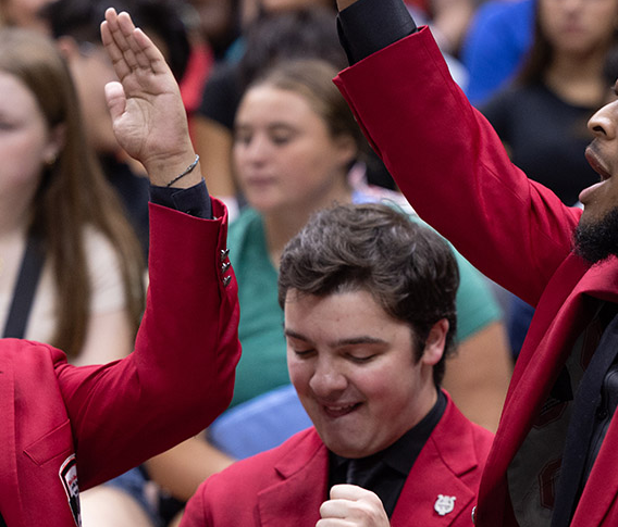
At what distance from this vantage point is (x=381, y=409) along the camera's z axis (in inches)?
217

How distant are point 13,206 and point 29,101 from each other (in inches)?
11.4

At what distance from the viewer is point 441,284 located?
5.75m

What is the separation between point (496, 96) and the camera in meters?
11.1

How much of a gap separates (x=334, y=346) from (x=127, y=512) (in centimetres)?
298

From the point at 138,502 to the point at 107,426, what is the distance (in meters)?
3.30

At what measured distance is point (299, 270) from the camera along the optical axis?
5.61 m

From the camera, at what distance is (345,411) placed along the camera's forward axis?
5.53 m

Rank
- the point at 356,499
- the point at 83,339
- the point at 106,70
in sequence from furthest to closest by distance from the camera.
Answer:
the point at 106,70
the point at 83,339
the point at 356,499

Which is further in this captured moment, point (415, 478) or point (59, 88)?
point (59, 88)

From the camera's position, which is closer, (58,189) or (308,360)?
(308,360)

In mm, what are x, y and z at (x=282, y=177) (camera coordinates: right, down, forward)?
(-68, -221, 8758)

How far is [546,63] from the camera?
1101 centimetres

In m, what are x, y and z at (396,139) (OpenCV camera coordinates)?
(0.13, -0.18, 4.89)

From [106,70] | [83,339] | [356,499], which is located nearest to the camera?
[356,499]

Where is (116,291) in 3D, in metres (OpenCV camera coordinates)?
(-0.49, 0.07, 8.74)

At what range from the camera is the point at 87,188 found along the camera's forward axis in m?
8.97

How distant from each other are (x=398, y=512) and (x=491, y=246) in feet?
2.17

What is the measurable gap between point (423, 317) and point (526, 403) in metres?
0.87

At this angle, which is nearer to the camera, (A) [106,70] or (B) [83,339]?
(B) [83,339]

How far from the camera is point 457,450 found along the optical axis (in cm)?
564

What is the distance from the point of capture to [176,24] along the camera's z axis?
11180 mm

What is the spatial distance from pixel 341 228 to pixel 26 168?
3211 millimetres
